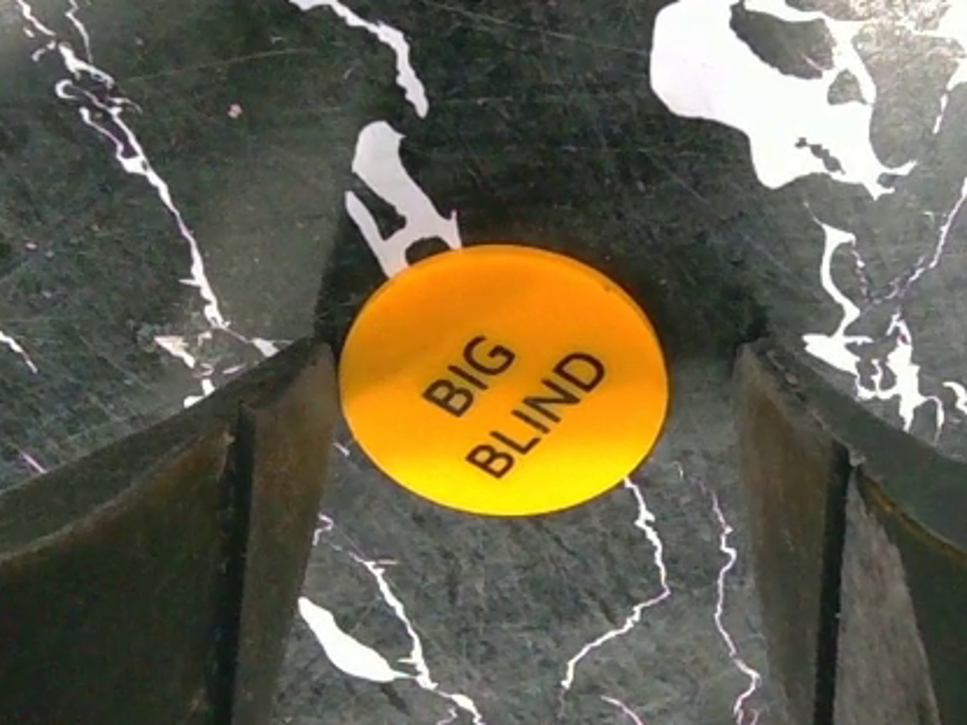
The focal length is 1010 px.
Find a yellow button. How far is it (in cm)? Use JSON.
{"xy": [502, 360], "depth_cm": 14.4}
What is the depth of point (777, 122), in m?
0.131
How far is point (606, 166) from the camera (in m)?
0.135
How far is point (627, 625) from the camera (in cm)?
18.2
